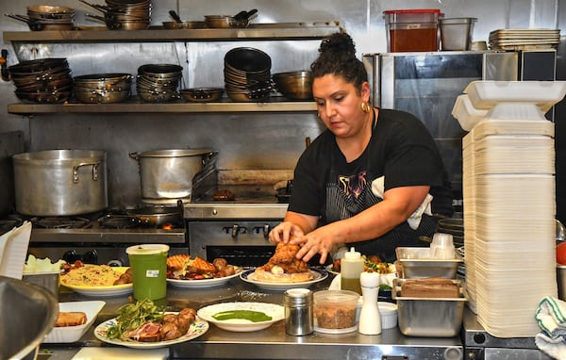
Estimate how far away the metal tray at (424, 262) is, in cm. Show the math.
Endpoints: (395, 262), (461, 262)
Real size ≈ 21.6 cm
Size in pixels = 461 - 395 = 66 px
Focal length ≈ 770 px
Distance = focal length * real size / size in pixels = 770 * 21.6 / 66 = 252.0 cm
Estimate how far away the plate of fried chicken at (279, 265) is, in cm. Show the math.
Endpoints: (240, 276), (327, 275)
Real size ≈ 34.3 cm
Size in pixels = sqrt((327 - 240)^2 + (276 - 275)^2) = 87 px
Distance = focal length * real size / size in pixels = 770 * 34.3 / 87 = 303.6 cm
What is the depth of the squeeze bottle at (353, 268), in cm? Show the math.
Endpoints: (352, 247), (351, 291)
Real size ≈ 15.7 cm
Size in pixels = sqrt((352 - 351)^2 + (291 - 247)^2) = 44 px
Distance = focal length * real size / size in pixels = 770 * 15.7 / 44 = 274.8 cm
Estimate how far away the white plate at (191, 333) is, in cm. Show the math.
Endpoints: (93, 333), (208, 330)
Real size ≈ 36.1 cm
Size in pixels = sqrt((208 - 93)^2 + (333 - 330)^2) = 115 px
Distance = focal length * real size / size in pixels = 770 * 36.1 / 115 = 241.7 cm
